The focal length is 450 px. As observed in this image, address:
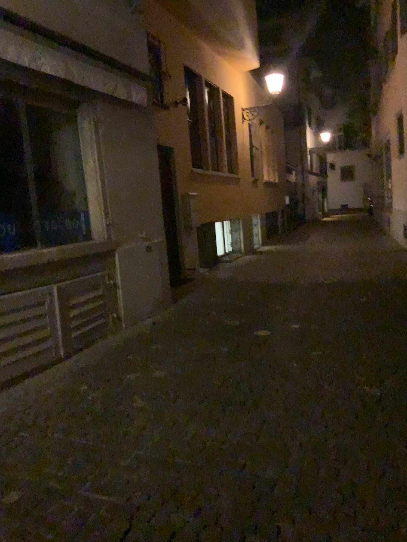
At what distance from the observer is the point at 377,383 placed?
139 inches

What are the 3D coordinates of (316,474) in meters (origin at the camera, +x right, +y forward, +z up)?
(0.63, 2.49, -1.16)

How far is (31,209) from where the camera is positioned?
14.6 feet

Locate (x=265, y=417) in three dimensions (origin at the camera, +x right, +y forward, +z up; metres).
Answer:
(0.43, 3.14, -1.06)

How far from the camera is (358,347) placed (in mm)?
4293

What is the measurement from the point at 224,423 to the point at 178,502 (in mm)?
828

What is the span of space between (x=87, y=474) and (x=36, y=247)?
2498 millimetres

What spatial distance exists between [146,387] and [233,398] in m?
0.74

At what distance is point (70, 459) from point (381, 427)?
1.98 meters

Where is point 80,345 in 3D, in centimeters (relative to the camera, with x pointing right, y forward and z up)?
(-129, 477, -85)

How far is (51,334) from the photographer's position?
4.33m

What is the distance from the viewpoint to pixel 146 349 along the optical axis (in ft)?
15.3

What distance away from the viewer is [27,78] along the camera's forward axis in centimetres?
414

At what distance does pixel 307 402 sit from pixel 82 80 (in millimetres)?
3716

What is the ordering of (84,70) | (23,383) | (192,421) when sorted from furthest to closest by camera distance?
(84,70) → (23,383) → (192,421)

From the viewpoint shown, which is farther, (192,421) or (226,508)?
(192,421)

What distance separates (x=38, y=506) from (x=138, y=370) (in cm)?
182

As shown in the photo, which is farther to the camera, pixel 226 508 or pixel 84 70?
pixel 84 70

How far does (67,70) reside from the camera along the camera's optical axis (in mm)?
4355

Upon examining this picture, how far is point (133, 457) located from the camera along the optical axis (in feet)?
8.91

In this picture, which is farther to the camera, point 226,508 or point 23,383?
point 23,383

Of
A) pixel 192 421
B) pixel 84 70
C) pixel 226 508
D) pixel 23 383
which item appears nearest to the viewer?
pixel 226 508

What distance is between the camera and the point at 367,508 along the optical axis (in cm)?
220
